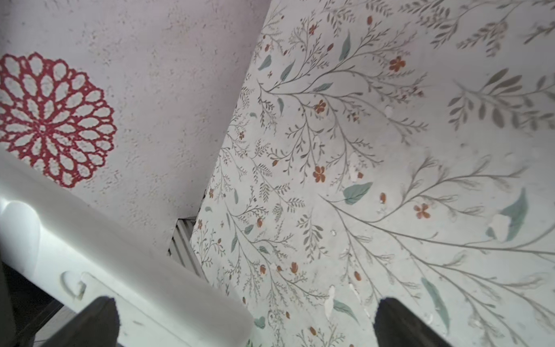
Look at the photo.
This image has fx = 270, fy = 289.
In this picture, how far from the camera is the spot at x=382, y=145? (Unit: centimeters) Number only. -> 26.3
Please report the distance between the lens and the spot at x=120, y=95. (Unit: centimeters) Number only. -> 43.3
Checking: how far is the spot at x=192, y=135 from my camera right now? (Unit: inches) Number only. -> 21.1
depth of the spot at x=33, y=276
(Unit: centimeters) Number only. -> 11.6
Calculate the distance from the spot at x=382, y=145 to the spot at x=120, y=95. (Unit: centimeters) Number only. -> 41.6
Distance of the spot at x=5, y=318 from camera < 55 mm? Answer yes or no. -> No
